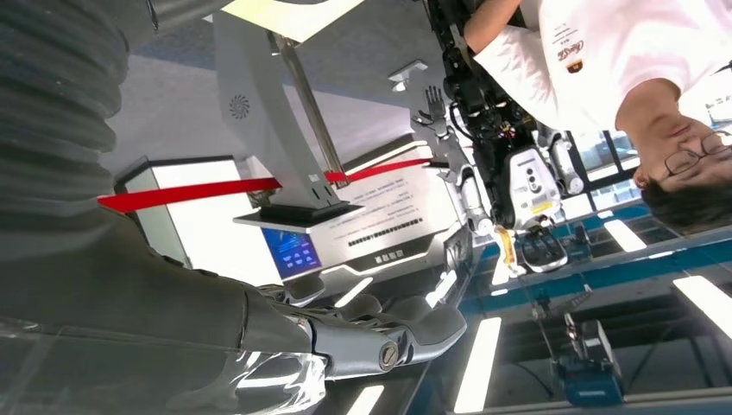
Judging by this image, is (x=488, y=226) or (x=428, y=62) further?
(x=428, y=62)

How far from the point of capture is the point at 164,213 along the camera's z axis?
3.20m

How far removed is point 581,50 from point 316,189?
0.93 metres

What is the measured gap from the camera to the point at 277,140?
137.4 centimetres

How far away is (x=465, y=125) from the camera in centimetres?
201.6

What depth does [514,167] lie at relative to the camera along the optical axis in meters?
1.87

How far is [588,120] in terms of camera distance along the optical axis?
92.8cm

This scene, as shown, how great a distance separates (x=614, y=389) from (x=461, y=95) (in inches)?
68.00

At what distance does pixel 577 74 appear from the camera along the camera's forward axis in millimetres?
849

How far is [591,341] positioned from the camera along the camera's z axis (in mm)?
1964

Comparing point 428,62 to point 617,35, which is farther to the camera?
point 428,62

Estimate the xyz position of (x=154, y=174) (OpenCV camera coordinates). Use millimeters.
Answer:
(-1737, -318, 3062)

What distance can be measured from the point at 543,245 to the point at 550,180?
0.36 metres

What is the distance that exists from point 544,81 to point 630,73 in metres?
0.17

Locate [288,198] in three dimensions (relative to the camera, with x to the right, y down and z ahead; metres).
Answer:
(-0.284, -0.053, 1.395)

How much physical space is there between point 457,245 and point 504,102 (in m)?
3.48

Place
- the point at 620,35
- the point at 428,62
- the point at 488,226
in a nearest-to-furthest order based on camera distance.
1. the point at 620,35
2. the point at 488,226
3. the point at 428,62

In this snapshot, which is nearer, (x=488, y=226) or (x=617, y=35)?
(x=617, y=35)

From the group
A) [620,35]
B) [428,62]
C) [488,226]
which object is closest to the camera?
[620,35]

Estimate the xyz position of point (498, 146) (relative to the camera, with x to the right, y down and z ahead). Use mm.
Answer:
(713, -352, 1976)

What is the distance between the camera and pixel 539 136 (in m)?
2.08

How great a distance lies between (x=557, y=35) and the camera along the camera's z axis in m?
0.82

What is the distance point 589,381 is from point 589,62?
1.79 meters
